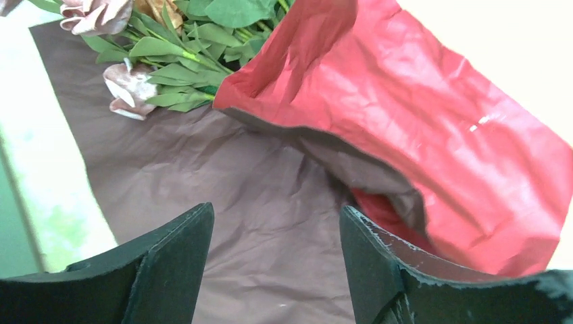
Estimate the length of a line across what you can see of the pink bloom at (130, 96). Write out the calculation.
Physical size ≈ 4.2 cm
Opposite edges: (130, 69), (130, 117)
Apparent size = 117 - 69 = 48 px
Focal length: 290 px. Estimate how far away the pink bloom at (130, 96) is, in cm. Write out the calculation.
Depth = focal length * physical size / apparent size = 290 * 4.2 / 48 = 25.4 cm
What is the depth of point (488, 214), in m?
0.229
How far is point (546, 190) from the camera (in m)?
0.240
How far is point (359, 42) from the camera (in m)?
0.247
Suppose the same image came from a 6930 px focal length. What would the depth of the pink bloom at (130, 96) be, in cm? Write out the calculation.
Depth = focal length * physical size / apparent size = 6930 * 4.2 / 48 = 606.4 cm
